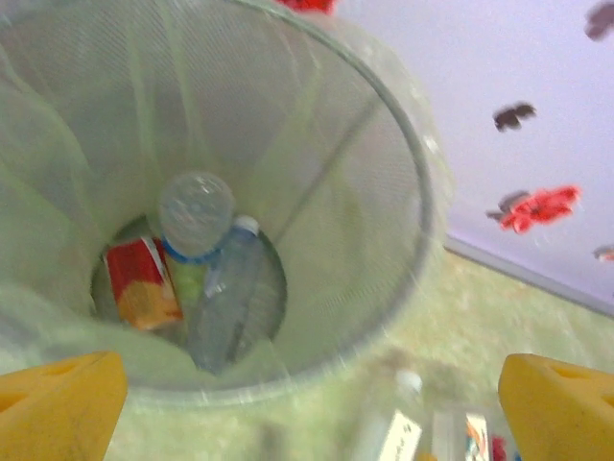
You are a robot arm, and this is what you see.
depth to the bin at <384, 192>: 27 centimeters
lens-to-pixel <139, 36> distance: 26 centimeters
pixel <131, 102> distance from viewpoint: 29 centimeters
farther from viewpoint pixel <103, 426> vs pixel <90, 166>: pixel <90, 166>
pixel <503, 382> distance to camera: 9 centimeters
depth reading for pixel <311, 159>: 34 centimeters
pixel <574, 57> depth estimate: 35 centimeters
